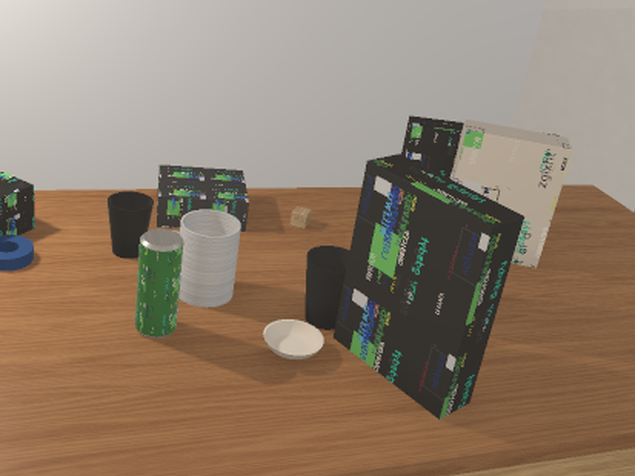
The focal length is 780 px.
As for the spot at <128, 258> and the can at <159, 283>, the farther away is the spot at <128, 258>.
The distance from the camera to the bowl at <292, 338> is 103.4cm.
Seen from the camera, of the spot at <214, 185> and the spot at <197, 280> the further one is the spot at <214, 185>.
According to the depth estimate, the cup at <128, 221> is 111.9cm from the camera.
